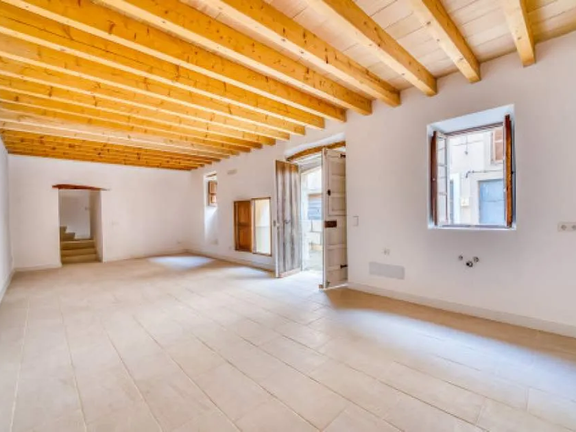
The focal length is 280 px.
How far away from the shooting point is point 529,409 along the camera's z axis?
1.67 meters

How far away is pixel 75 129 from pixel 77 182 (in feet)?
10.3

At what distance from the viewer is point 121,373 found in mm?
2109

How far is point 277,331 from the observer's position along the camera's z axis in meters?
2.83

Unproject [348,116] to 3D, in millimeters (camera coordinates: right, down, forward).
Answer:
(946, -1570, 4339)

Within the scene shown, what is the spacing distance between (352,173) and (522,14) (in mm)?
2512

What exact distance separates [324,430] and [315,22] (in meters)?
2.97

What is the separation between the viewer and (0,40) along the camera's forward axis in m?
2.37

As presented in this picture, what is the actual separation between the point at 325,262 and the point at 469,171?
5436mm

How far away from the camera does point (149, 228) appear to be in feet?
27.1

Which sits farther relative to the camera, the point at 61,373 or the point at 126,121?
the point at 126,121

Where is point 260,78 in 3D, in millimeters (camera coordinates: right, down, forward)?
(-322, -1601, 3212)

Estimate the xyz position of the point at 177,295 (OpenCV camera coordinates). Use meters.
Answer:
(-1.65, 1.19, 4.15)

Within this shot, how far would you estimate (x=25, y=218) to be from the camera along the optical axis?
640 cm

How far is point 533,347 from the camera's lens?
242cm

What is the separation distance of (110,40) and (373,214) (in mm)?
3543

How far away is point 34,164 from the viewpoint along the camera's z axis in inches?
256

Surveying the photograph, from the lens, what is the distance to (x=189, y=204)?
881 centimetres

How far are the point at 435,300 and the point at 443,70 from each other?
2760 millimetres

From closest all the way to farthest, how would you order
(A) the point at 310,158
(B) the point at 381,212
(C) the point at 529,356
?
(C) the point at 529,356
(B) the point at 381,212
(A) the point at 310,158

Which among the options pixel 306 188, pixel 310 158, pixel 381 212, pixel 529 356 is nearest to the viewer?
pixel 529 356

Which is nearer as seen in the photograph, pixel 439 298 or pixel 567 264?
pixel 567 264

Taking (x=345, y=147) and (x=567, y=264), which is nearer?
(x=567, y=264)
